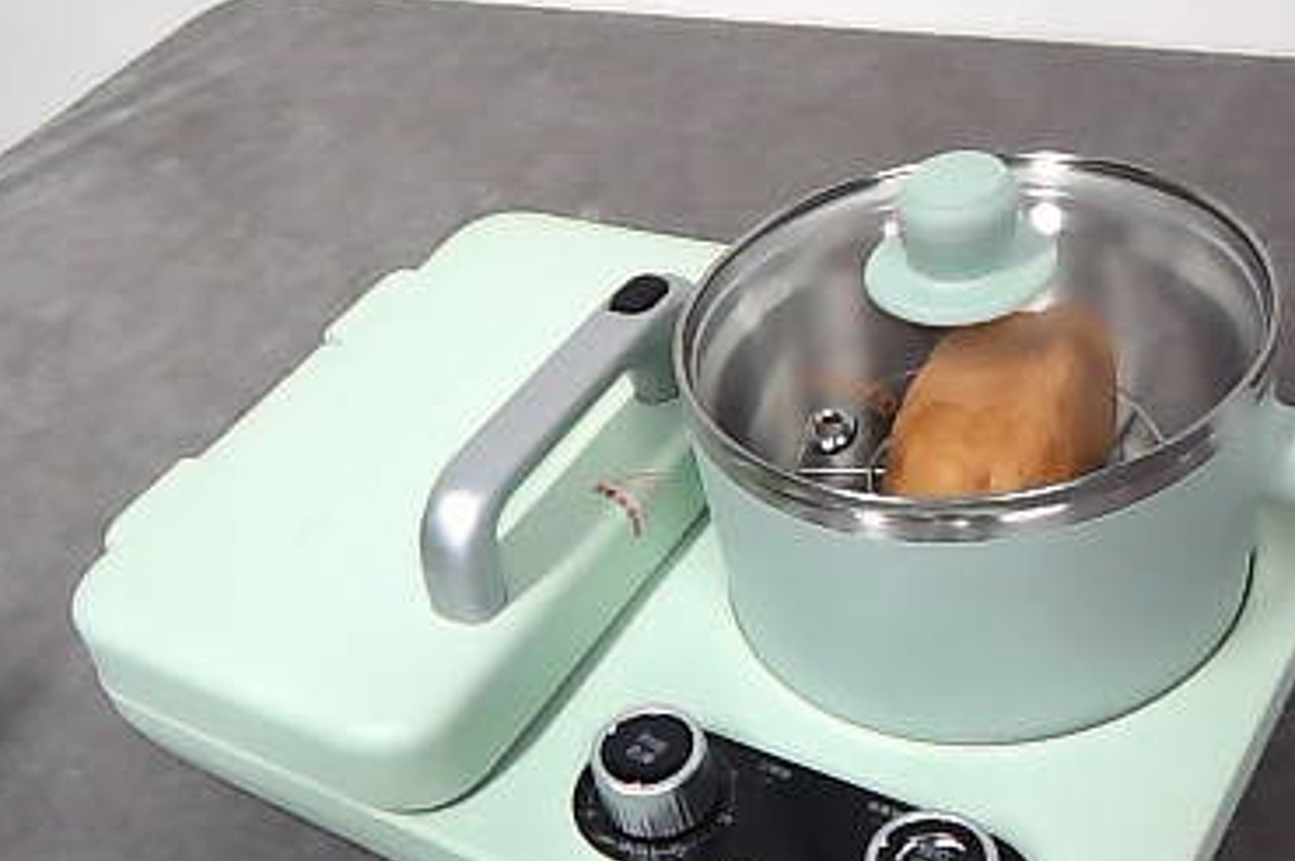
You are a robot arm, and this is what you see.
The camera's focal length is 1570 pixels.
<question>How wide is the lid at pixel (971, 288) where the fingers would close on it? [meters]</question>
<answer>My estimate is 0.100 m.</answer>
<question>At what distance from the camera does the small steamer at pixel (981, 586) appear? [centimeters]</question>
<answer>39.2 cm, roughly.</answer>
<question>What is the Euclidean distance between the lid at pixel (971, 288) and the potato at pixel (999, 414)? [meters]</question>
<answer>Around 0.033 m, point to point.</answer>
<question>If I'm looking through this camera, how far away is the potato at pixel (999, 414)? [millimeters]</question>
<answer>The camera is 409 mm from the potato at pixel (999, 414).</answer>
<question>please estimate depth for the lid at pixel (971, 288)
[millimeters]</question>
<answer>Maybe 402 mm.</answer>
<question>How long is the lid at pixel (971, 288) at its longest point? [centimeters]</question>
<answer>Probably 15.4 cm.</answer>
